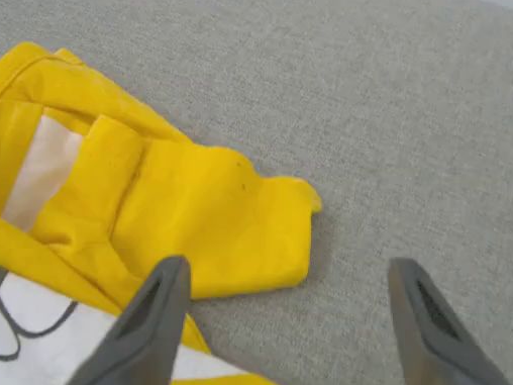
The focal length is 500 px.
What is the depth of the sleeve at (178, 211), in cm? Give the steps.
Physical size ~ 10.4 cm
Opposite edges: (70, 173), (308, 257)
Apparent size = sqrt((308 - 70)**2 + (257 - 173)**2) = 252 px
Distance = focal length * physical size / apparent size = 500 * 10.4 / 252 = 20.6 cm
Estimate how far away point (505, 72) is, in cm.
27.9
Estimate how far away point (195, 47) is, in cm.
27.2
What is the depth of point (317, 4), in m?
0.305
